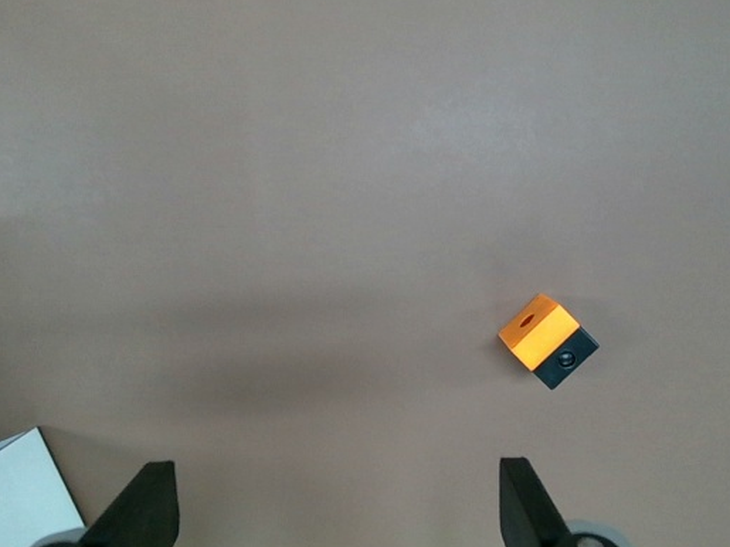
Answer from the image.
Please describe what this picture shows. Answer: The picture shows a small two-toned block, orange and black, on a plain surface, with two dark gripper fingers at the bottom edge and part of a pale, flat-sided object in the lower left corner.
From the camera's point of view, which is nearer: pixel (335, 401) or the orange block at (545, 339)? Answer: The orange block at (545, 339).
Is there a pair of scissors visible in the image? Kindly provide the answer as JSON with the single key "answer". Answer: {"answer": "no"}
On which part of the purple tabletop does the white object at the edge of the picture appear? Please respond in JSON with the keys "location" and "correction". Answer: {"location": "lower left corner", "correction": "The surface is not purple; it is a greyish beige."}
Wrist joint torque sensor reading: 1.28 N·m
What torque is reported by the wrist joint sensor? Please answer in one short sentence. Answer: The wrist joint sensor reports a torque of 1.28 N·m.
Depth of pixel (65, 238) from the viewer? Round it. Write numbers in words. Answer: Twenty-six inches.
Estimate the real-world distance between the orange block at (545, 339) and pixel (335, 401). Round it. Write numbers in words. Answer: Ten inches.
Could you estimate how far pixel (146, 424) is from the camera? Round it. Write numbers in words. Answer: Twenty-seven inches.
